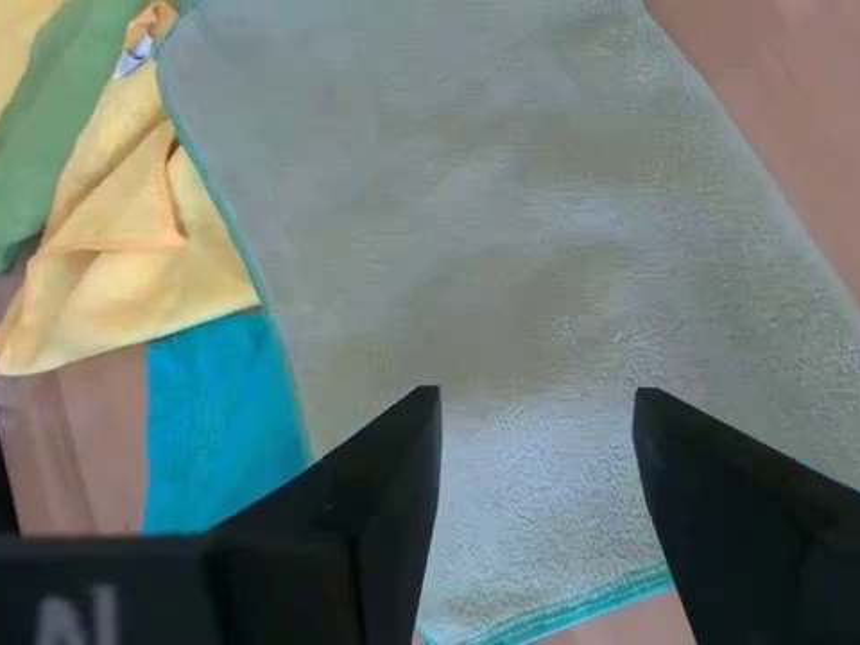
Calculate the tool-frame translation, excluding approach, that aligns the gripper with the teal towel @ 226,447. Left: 151 mm / down: 112 mm.
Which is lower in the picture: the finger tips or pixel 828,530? Pixel 828,530.
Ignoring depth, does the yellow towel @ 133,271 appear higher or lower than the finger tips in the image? Higher.
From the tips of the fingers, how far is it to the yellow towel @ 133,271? Approximately 302 mm.
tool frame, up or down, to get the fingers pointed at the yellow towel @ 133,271 Down.
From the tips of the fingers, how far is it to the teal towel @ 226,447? Approximately 250 mm.
